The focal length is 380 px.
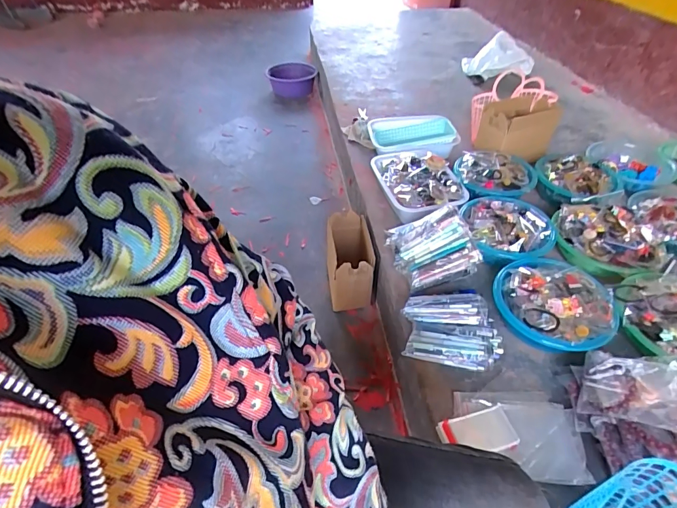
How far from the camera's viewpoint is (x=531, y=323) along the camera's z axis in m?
0.74

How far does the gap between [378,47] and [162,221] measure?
2339mm

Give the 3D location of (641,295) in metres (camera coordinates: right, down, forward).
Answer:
(0.607, 0.083, 0.770)

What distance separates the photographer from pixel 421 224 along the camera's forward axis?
89.8cm

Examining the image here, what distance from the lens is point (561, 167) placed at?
1.08 meters

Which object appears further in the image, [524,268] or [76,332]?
[524,268]

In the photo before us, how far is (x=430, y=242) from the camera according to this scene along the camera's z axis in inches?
34.16

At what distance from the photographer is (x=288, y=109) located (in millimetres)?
2145

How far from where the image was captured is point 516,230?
36.29 inches

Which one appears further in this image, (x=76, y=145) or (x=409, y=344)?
(x=409, y=344)

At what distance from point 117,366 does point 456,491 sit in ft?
1.18

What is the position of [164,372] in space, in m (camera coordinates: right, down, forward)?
(-0.083, 0.056, 0.183)

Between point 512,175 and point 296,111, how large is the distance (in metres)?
1.37

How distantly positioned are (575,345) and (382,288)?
1.377 feet

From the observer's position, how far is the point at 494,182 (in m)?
1.04

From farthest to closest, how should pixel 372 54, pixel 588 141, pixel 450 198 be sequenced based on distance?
1. pixel 372 54
2. pixel 588 141
3. pixel 450 198

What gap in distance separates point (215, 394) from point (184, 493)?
49mm

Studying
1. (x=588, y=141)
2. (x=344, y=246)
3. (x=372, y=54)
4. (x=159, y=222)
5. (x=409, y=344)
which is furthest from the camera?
(x=372, y=54)

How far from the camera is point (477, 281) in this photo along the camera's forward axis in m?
0.91

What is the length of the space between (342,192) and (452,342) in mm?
933

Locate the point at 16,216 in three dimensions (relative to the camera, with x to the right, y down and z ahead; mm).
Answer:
(-121, -14, 144)

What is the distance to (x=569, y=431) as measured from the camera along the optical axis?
0.65m

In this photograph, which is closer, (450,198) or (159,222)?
(159,222)
